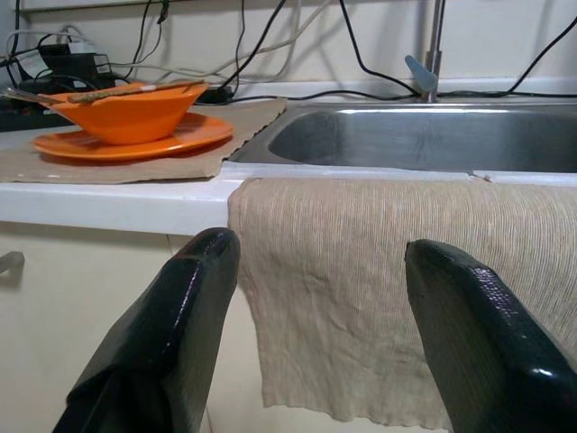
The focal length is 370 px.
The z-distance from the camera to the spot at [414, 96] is 68.7 cm.
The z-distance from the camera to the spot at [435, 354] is 8.6 cm.
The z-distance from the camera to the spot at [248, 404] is 39.7 cm.
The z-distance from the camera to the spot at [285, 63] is 73.1 cm.
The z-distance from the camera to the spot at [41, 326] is 42.7 cm.
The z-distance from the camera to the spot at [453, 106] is 62.1 cm.
